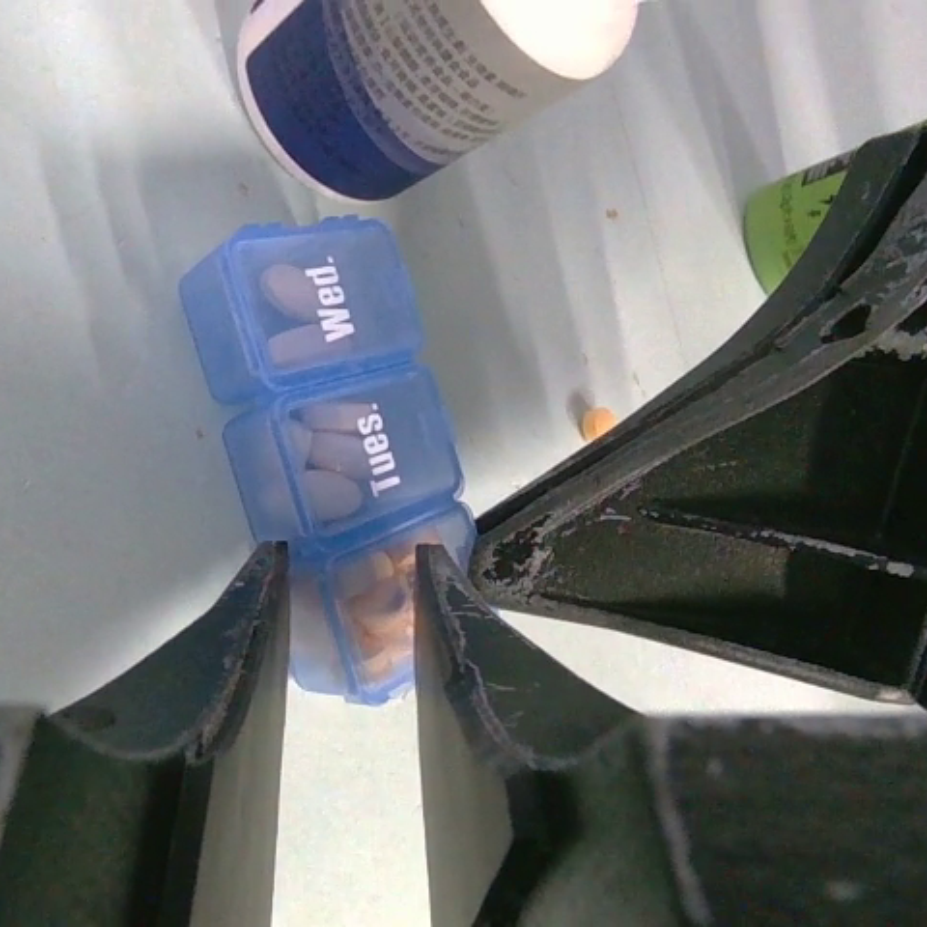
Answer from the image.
[INFO] remaining stroke from the jaw tips to the box seen at <296, 298>: 3.6 centimetres.
[INFO] gripper advance needed to reach the bottle seen at <381, 82>: 6.6 centimetres.
[INFO] sideways offset of the box seen at <296, 298> from fingertips: 1.1 centimetres left.
